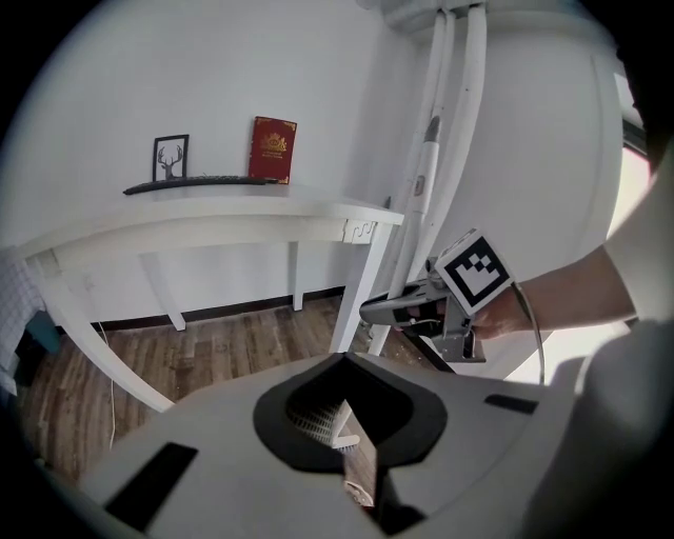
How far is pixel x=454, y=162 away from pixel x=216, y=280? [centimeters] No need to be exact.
I get 119 centimeters.
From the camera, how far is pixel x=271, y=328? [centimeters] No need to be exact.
Around 85 centimeters.
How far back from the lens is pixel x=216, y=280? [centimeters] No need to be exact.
Roughly 71 centimeters.
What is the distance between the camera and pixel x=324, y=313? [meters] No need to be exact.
Depth: 1.06 meters.
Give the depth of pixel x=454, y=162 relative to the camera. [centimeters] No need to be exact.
About 44 centimeters from the camera.
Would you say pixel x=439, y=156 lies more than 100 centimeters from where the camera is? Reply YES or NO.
NO
